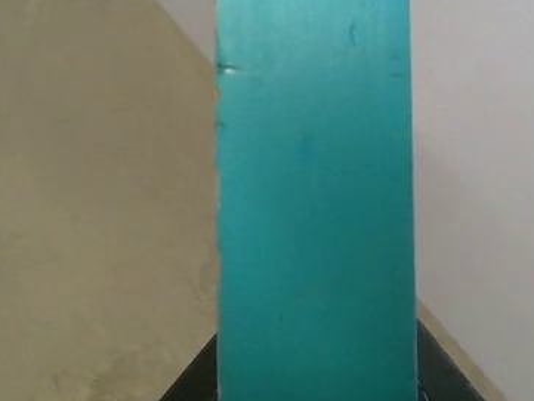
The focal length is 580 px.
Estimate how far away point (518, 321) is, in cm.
59.3
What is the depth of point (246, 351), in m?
0.06
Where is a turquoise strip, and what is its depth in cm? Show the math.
Location: (312, 56)
Edges: (217, 153), (409, 151)
Size in pixels = √((409 − 217)² + (153 − 151)²) = 192 px
Real size ≈ 2.0 cm
Depth = focal length × real size / size in pixels = 580 × 2.0 / 192 = 6.0 cm
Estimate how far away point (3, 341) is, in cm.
38.8
